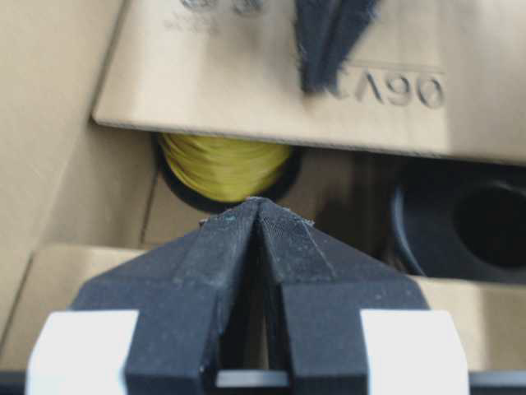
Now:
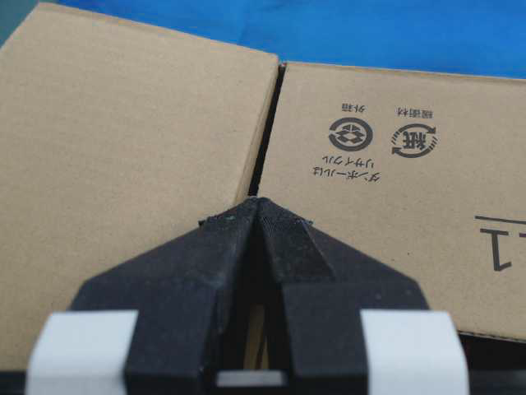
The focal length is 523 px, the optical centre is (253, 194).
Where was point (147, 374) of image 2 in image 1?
on the gripper
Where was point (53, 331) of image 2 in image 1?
on the gripper
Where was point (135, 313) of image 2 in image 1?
on the gripper
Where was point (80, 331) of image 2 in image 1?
on the gripper
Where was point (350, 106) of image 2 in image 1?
out of view
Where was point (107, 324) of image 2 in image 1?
on the gripper
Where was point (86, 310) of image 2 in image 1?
on the gripper
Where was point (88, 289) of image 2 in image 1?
on the gripper
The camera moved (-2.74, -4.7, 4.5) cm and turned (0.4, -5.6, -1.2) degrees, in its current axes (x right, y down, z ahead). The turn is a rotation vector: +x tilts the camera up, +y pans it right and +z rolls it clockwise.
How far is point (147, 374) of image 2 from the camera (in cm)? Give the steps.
In image 1: it moves with the camera, so can't triangulate
Depth by eye ≈ 6.2 cm
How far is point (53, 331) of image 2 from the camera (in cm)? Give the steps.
In image 1: it moves with the camera, so can't triangulate
Depth by eye ≈ 6.8 cm
